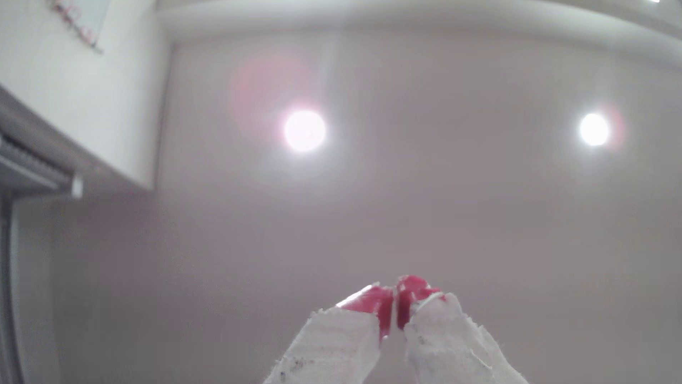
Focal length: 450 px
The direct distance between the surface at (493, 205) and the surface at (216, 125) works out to 53.3 cm.
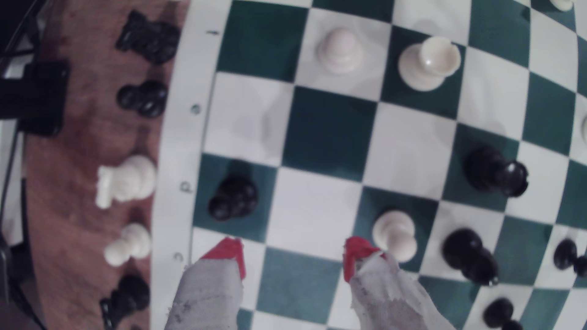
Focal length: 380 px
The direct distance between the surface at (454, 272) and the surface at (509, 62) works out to 11.0 cm.
